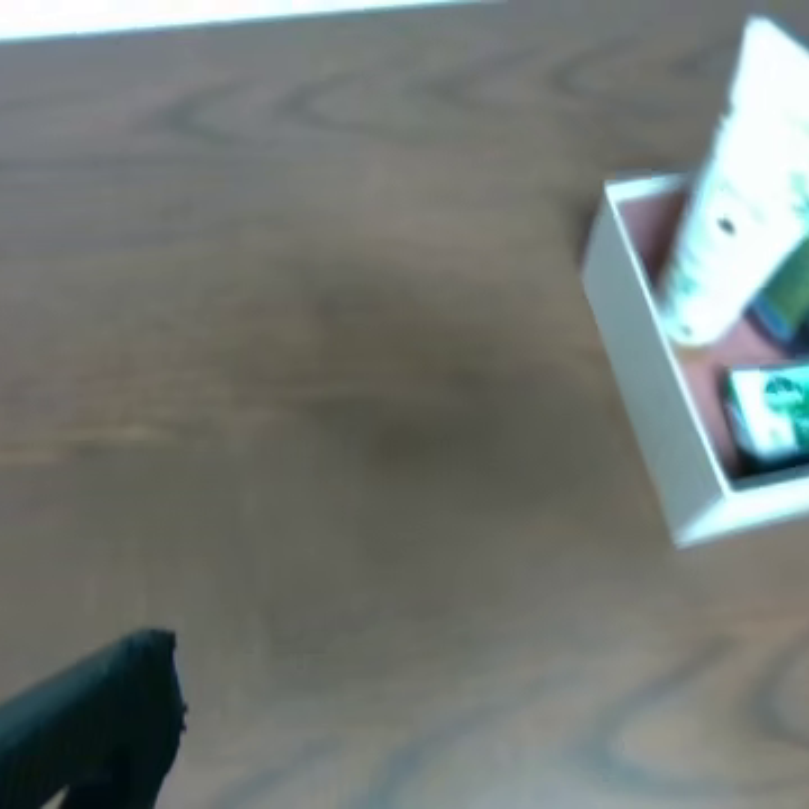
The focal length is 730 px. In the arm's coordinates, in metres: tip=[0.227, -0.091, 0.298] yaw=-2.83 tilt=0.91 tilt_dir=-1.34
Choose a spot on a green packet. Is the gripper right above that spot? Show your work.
Green packet: pixel (805, 414)
Where the gripper would land: (445, 730)
Gap right in the picture ~ 0.203 m
Gap up in the picture ~ 0.172 m
Picture right, in the arm's axes = (cos(yaw), sin(yaw)) = (cos(-2.83), sin(-2.83)) = (-0.952, -0.307)
Picture up, in the arm's axes = (-sin(yaw), cos(yaw)) = (0.307, -0.952)
Move = gap right * picture right + gap up * picture up = 0.203 * (-0.952, -0.307) + 0.172 * (0.307, -0.952) = (-0.140, -0.226) m
Goal = tip + move = (0.227, -0.091) + (-0.140, -0.226) = (0.087, -0.317) m
Length of the move = sqrt((-0.140)**2 + (-0.226)**2) = 0.266 m
Lined up (within 0.02 m)? 0.266 >= 0.02, so no
